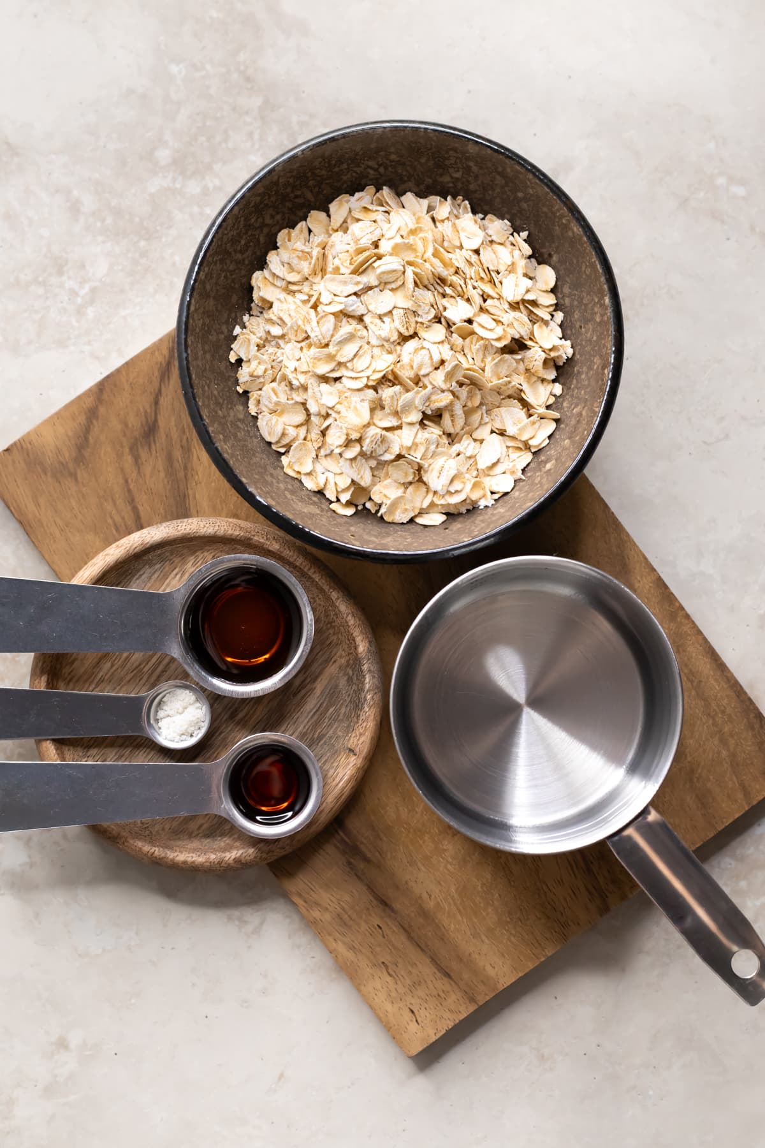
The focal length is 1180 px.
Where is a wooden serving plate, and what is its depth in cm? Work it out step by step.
Pixel: (295, 707)
Edges: (167, 525), (288, 852)
Size in pixels = sqrt((288 - 167)**2 + (852 - 525)**2) = 349 px
Actual size ~ 10.9 cm
Depth = focal length * actual size / size in pixels = 1180 * 10.9 / 349 = 36.9 cm
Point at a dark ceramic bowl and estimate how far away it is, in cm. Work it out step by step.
Pixel: (422, 177)
Edges: (182, 380), (608, 263)
Size in pixels = sqrt((608 - 182)**2 + (380 - 263)**2) = 442 px
Actual size ~ 13.0 cm
Depth = focal length * actual size / size in pixels = 1180 * 13.0 / 442 = 34.7 cm
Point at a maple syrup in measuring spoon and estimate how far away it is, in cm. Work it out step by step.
Pixel: (245, 625)
Edges: (227, 680), (262, 571)
Size in pixels = sqrt((262 - 227)**2 + (680 - 571)**2) = 114 px
Actual size ~ 3.5 cm
Depth = focal length * actual size / size in pixels = 1180 * 3.5 / 114 = 36.2 cm
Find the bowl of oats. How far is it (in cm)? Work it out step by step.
Pixel: (400, 341)
Edges: (180, 351), (621, 331)
Size in pixels = sqrt((621 - 180)**2 + (351 - 331)**2) = 441 px
Actual size ~ 13.0 cm
Depth = focal length * actual size / size in pixels = 1180 * 13.0 / 441 = 34.8 cm
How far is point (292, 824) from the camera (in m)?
0.356
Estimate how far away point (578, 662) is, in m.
0.375
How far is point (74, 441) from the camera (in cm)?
37.7
